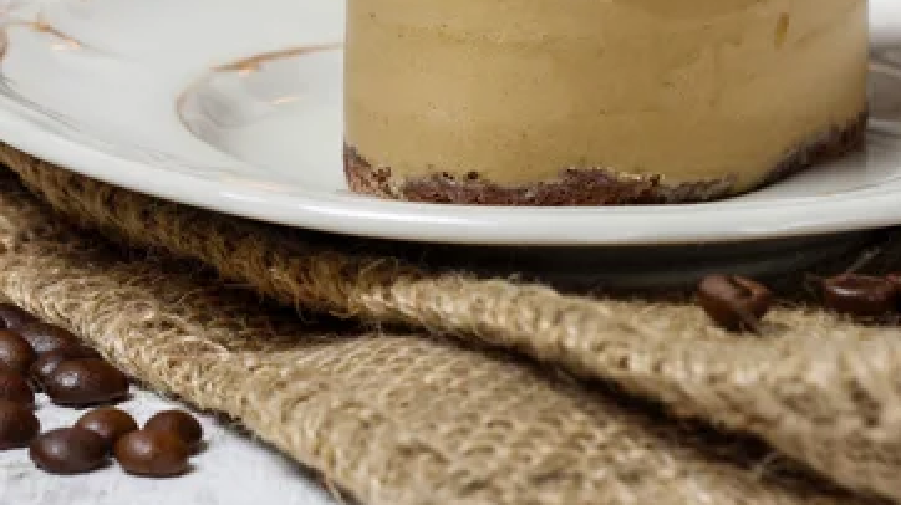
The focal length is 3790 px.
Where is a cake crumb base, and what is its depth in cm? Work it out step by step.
Position in the image: (588, 182)
Endpoints: (354, 187), (862, 138)
Apparent size = √((862 - 354)² + (187 - 138)²) = 510 px
True size ≈ 7.8 cm
Depth = focal length × true size / apparent size = 3790 × 7.8 / 510 = 58.0 cm
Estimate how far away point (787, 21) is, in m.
0.594
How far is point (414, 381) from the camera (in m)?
0.550
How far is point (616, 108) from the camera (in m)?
0.578
